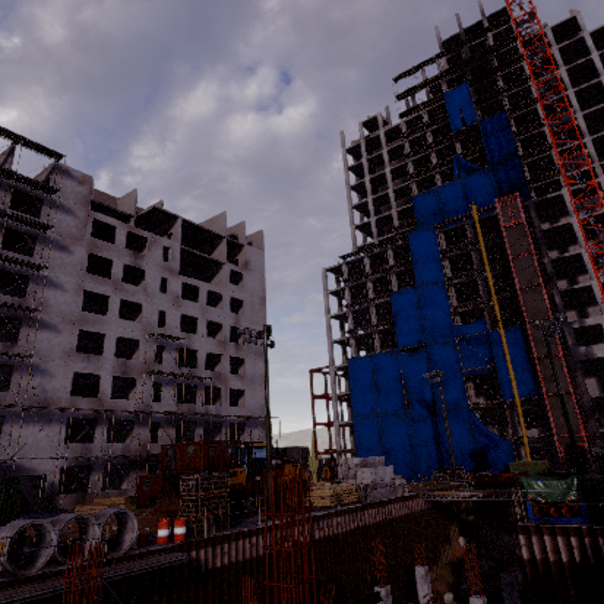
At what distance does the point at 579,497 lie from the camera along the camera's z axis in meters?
20.9

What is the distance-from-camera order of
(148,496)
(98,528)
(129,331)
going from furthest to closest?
1. (129,331)
2. (148,496)
3. (98,528)

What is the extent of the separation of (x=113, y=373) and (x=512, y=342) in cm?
4394

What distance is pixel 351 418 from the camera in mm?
72512

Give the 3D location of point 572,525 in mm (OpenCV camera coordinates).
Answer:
(11261, 9212, 20480)

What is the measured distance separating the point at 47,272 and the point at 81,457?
1681cm

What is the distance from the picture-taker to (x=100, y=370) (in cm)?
4580

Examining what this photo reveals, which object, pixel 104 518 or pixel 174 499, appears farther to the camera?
pixel 174 499

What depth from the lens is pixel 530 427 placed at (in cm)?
5786

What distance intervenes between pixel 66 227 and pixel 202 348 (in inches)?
808

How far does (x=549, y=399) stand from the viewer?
2005 inches

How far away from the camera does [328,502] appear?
32.7 metres

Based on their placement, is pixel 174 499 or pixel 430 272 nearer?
pixel 174 499

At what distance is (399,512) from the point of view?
124 feet

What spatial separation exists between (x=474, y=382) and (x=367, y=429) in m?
15.3

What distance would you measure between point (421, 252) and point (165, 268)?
34.1 metres

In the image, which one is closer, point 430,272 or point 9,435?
point 9,435

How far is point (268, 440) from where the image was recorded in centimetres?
2878

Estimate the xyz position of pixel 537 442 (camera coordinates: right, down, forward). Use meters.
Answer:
(26.04, 15.30, 53.53)

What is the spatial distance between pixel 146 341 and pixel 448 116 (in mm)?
56377

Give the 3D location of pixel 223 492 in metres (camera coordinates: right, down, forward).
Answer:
(-4.14, 9.87, 25.54)

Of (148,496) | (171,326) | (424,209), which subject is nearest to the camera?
(148,496)

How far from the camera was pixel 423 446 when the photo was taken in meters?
59.2
